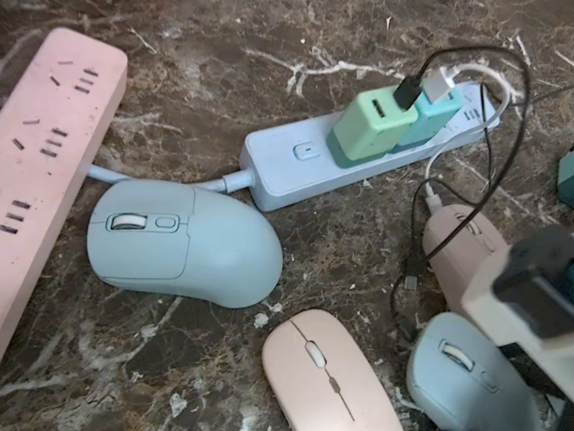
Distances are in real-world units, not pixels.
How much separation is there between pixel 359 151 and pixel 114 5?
7.97 inches

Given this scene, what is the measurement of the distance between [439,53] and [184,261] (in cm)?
32.3

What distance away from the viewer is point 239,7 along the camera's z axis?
0.36 m

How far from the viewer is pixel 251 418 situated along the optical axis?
24.2cm

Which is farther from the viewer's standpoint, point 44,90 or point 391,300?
point 391,300

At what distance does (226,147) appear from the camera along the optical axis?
0.30 m

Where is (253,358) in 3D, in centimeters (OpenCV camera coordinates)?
(-1.9, 7.8, 25.5)

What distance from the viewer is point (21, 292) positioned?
20.4 centimetres

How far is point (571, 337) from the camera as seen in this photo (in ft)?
0.55

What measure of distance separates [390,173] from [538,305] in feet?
0.62

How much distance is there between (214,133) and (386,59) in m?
0.18

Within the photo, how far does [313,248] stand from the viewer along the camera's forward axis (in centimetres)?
29.6

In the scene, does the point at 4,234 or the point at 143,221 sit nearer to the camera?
the point at 4,234

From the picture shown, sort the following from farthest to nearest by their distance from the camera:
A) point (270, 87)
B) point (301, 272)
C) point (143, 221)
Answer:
1. point (270, 87)
2. point (301, 272)
3. point (143, 221)

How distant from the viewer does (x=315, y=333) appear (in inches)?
9.96

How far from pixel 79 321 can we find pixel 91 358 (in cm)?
2.0

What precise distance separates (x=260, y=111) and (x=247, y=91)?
0.70 inches

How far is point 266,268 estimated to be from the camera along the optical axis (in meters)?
0.25

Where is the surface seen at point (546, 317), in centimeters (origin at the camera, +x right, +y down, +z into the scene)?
(10.3, 3.8, 17.0)

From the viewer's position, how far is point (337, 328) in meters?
0.26

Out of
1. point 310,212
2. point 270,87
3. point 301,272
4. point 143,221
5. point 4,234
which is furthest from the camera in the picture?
point 270,87

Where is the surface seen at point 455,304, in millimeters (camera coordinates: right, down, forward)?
(117, 58, 300)

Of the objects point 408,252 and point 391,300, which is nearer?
point 391,300
